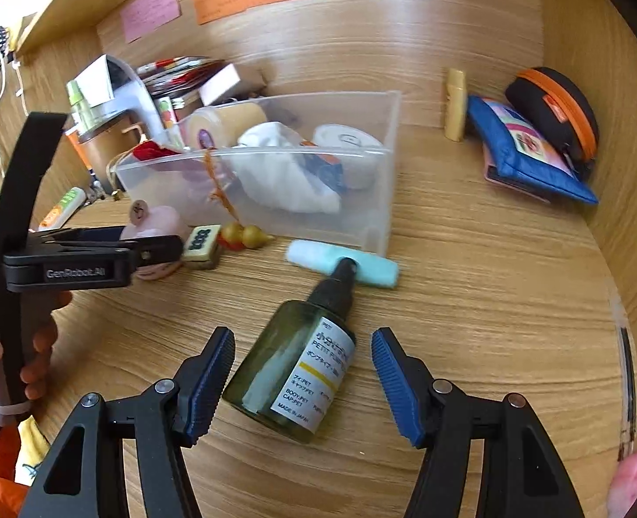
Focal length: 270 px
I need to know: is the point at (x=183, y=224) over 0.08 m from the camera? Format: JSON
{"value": true}

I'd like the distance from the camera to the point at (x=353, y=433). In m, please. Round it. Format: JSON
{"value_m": 0.11}

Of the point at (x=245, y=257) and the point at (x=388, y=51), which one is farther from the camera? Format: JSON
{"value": "point at (x=388, y=51)"}

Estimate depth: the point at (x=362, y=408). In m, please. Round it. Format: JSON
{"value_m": 0.11}

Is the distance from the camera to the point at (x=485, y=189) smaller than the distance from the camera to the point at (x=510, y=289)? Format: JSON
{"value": false}

